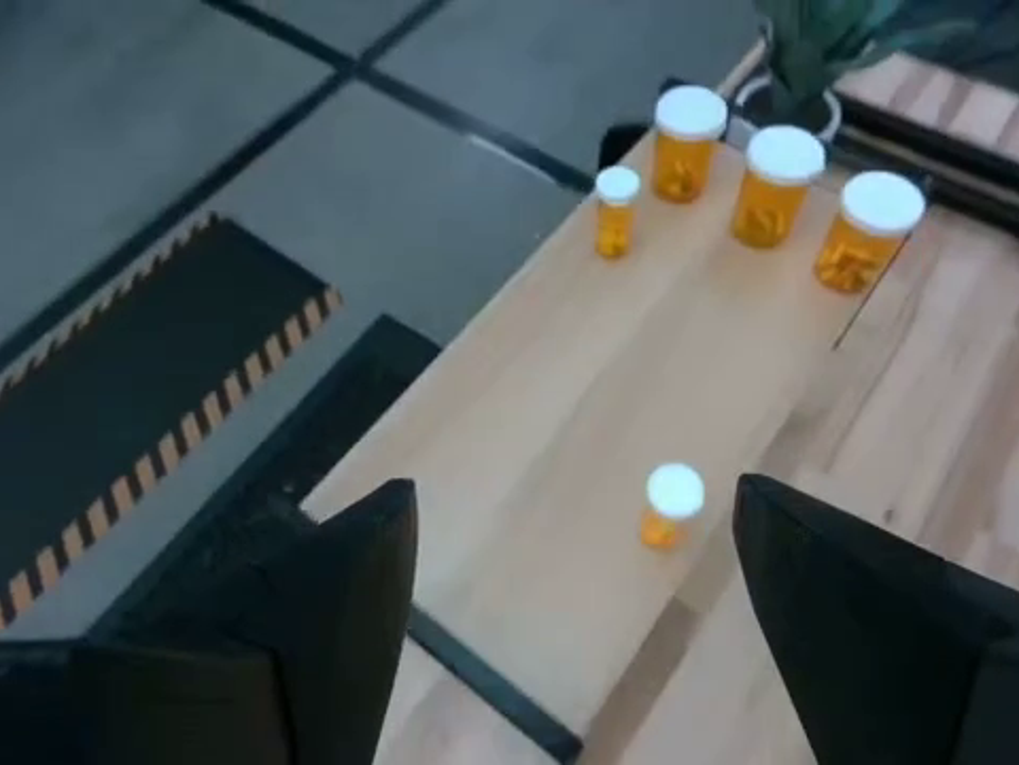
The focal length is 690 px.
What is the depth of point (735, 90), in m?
0.75
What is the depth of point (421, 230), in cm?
177.5
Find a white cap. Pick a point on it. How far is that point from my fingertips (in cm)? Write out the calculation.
Where the fingertips would meet: at (575, 510), depth ~ 11.0 cm
White cap: at (691, 107), depth ~ 44.3 cm
Forward = object depth - fingertip depth = 44.3 - 11.0 = 33.3 cm
Right of the fingertips ~ 10.6 cm
Down from the fingertips ~ -20.2 cm
Distance = sqrt(forward**2 + right**2 + down**2) = sqrt(33.3**2 + 10.6**2 + (-20.2)**2) = 40.4 cm
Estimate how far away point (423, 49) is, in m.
2.14
